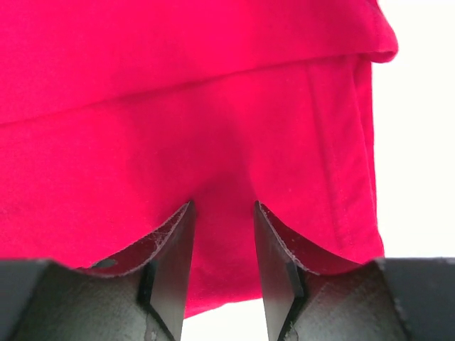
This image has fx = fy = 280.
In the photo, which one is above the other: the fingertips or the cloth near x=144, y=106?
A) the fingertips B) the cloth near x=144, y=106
B)
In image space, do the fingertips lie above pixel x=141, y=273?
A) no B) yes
B)
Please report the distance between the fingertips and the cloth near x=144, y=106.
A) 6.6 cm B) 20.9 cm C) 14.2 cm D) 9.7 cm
A)
